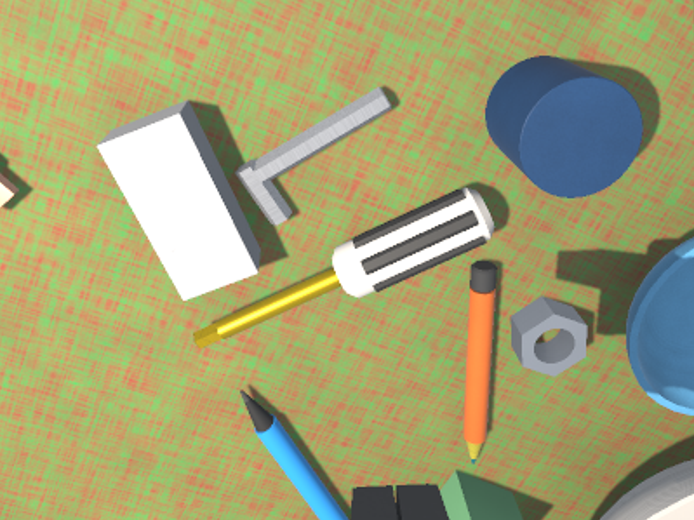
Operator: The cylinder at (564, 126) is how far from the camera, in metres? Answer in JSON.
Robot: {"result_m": 0.19}
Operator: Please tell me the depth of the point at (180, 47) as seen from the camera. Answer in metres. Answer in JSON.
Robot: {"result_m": 0.20}
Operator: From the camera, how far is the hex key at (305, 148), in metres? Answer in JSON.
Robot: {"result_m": 0.21}
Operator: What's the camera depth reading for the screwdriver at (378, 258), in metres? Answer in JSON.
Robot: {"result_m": 0.22}
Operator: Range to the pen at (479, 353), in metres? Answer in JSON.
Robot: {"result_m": 0.26}
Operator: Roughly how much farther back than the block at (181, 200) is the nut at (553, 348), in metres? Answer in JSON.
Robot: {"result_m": 0.06}
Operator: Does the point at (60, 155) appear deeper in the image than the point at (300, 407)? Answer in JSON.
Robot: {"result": false}
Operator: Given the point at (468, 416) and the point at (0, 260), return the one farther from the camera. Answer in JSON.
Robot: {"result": "point at (468, 416)"}
